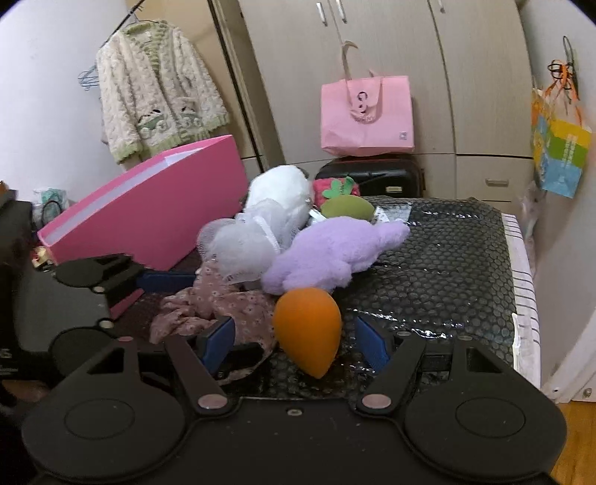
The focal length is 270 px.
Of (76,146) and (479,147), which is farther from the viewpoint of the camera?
(76,146)

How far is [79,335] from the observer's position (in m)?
0.115

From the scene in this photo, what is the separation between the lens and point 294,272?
0.189 m

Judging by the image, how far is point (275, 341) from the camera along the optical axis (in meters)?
0.185

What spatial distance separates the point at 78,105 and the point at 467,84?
6.172 ft

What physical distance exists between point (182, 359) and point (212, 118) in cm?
124.8

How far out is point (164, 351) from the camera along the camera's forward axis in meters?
0.084

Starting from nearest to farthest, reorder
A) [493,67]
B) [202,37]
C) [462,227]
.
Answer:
[462,227] < [493,67] < [202,37]

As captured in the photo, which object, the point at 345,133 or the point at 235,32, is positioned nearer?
the point at 345,133

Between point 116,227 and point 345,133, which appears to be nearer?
point 116,227

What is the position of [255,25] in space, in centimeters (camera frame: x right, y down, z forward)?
(-15.2, -92.6, 80.7)

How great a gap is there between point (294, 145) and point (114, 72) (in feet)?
2.727

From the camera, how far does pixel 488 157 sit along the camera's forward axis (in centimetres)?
79.0

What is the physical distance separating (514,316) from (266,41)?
1.160 metres

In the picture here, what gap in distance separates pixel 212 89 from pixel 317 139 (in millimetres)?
547

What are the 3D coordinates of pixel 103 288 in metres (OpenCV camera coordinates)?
(-0.132, 0.020, 0.159)

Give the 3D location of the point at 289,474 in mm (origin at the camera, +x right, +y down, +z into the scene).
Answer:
(-1, 36, 36)

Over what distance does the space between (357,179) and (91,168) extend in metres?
1.456

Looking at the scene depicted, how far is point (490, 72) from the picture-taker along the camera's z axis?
0.600 meters

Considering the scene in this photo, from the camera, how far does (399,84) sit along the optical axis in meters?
0.709

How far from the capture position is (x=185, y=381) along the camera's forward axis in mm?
63

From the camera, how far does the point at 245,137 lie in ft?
4.188

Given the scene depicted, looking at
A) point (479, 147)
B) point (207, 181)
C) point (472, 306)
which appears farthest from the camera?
point (479, 147)
